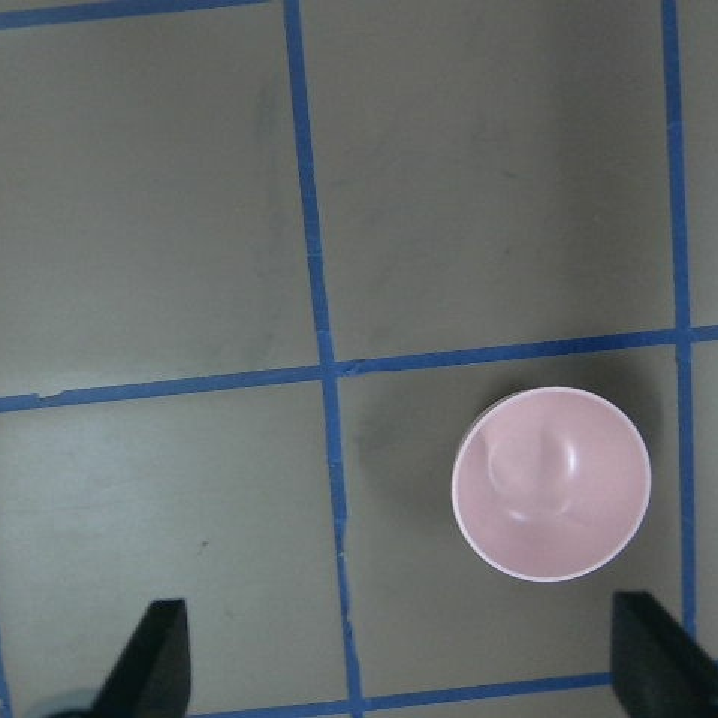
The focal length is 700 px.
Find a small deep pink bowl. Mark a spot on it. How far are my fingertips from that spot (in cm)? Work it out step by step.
Where the fingertips would meet: at (395, 611), depth ≈ 16.0 cm
Small deep pink bowl: at (552, 464), depth ≈ 46.8 cm
Forward = object depth - fingertip depth = 46.8 - 16.0 = 30.8 cm
Right of the fingertips ≈ 12.9 cm
Down from the fingertips ≈ 1.2 cm
Total distance = √(forward² + right² + down²) = √(30.8² + 12.9² + 1.2²) = 33.4 cm
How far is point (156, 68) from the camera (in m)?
0.435
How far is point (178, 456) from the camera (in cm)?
46.2
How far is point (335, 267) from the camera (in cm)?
45.1
